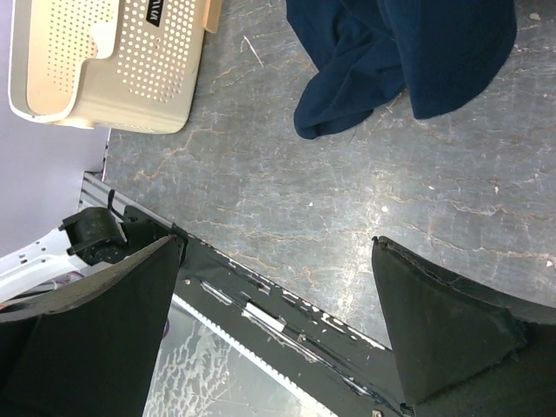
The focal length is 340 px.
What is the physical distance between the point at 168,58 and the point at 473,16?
47.5 cm

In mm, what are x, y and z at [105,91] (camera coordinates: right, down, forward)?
(-234, -160, 457)

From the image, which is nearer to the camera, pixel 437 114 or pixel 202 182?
pixel 437 114

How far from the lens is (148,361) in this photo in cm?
11.5

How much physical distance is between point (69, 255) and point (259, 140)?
33.4 cm

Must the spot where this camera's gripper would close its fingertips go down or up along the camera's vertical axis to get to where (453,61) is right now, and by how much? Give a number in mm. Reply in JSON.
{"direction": "up", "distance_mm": 84}

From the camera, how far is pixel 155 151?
648 mm

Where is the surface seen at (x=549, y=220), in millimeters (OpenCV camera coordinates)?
(245, 10, 302)

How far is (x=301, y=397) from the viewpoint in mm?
451

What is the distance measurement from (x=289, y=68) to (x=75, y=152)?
0.584 m

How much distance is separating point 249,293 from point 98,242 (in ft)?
0.799

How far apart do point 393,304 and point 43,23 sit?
0.741m

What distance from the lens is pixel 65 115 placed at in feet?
1.449

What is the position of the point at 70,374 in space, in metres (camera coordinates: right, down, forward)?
(-0.044, 0.035, 0.072)

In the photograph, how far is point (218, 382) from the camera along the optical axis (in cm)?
54.2

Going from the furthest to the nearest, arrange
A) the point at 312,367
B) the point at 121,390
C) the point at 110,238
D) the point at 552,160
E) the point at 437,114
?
the point at 110,238 > the point at 312,367 > the point at 552,160 > the point at 437,114 > the point at 121,390

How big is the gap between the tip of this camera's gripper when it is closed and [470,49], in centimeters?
12.7

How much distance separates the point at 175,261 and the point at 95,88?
0.399 metres

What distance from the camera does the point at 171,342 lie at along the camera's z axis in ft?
2.010

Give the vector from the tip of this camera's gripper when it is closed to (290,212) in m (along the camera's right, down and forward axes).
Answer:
(0.019, -0.013, 0.317)

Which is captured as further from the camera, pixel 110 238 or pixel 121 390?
pixel 110 238

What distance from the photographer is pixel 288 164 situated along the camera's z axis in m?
0.469

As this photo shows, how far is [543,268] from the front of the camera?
305 mm

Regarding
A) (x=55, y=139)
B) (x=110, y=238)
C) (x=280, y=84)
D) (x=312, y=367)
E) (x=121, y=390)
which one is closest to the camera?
(x=121, y=390)

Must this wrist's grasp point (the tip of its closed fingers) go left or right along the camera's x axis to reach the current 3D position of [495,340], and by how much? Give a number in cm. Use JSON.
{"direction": "right", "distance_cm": 4.5}

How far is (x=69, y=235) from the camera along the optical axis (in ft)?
1.689
